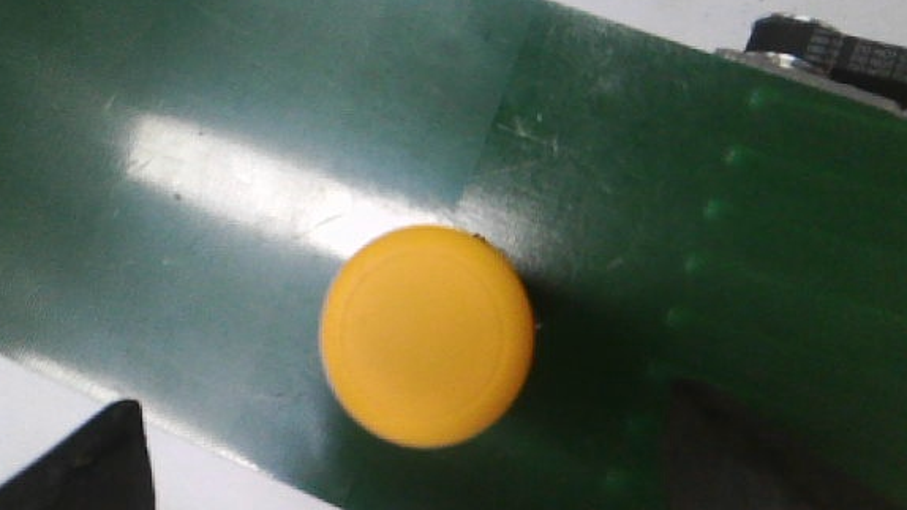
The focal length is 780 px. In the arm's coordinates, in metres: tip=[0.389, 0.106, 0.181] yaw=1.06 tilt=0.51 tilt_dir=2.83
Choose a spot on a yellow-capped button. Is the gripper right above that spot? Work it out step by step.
Yellow-capped button: at (427, 321)
Spot straight below the gripper: (433, 435)
Error right in the image ≈ 0.000 m
Error up in the image ≈ 0.021 m
Image right, in the arm's axes = (cos(yaw), sin(yaw)) = (cos(1.06), sin(1.06)) = (0.489, 0.872)
Image up, in the arm's axes = (-sin(yaw), cos(yaw)) = (-0.872, 0.489)
Move = error right × image right + error up × image up = 0.000 × (0.489, 0.872) + 0.021 × (-0.872, 0.489) = (-0.018, 0.010) m
New position = tip + move = (0.389, 0.106) + (-0.018, 0.010) = (0.371, 0.116) m
Length of the move = √((-0.018)² + 0.010²) = 0.021 m
Lined up (within 0.02 m)? 0.021 ≥ 0.02, so no
